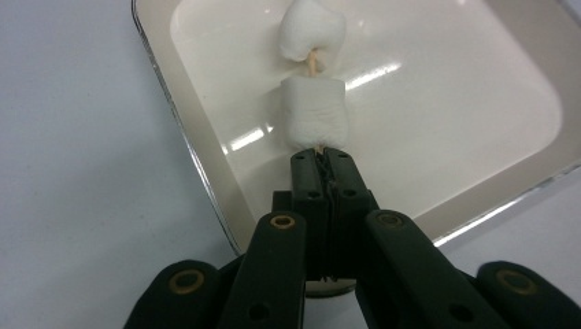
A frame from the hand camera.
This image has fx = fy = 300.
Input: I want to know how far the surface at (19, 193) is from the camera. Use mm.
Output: 120 mm
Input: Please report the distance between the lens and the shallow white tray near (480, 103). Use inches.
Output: 4.8 in
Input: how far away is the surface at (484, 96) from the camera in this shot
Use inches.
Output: 4.9 in
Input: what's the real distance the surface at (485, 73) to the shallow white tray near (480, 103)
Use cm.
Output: 1.5 cm
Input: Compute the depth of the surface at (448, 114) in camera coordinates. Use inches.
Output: 4.8 in
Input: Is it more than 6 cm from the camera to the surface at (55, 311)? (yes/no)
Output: Yes
